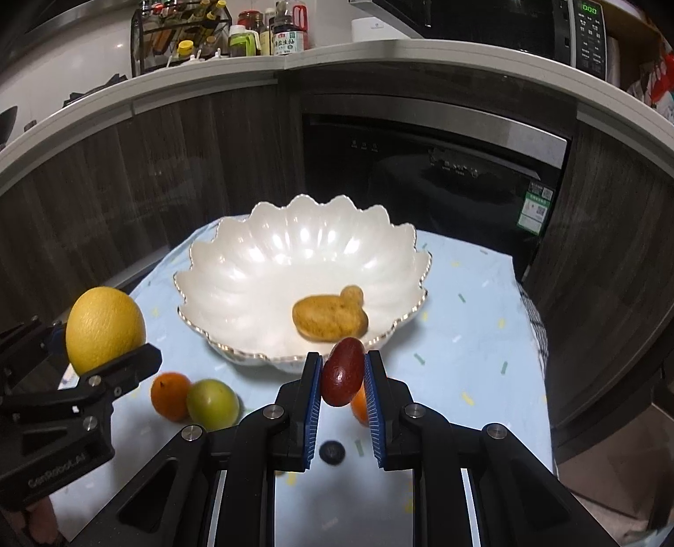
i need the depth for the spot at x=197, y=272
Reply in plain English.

In camera coordinates, the spot at x=197, y=272 has a depth of 29.7 centimetres.

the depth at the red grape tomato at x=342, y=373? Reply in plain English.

Along the camera's viewing axis, the red grape tomato at x=342, y=373 is 10.8 centimetres out.

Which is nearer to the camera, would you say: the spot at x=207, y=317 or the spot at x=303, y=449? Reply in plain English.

In the depth comparison of the spot at x=207, y=317 and the spot at x=303, y=449, the closer one is the spot at x=303, y=449.

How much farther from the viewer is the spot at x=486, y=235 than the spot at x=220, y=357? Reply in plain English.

The spot at x=486, y=235 is farther from the camera than the spot at x=220, y=357 by 18.4 centimetres.

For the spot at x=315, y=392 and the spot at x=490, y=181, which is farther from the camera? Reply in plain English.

From the camera's viewpoint, the farther of the spot at x=315, y=392 and the spot at x=490, y=181 is the spot at x=490, y=181.

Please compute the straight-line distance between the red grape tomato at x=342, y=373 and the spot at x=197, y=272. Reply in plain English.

From the red grape tomato at x=342, y=373 to the spot at x=197, y=272 it is 25.8 centimetres.

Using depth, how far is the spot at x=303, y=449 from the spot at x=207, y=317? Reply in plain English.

The distance from the spot at x=303, y=449 to the spot at x=207, y=317 is 23.5 centimetres.

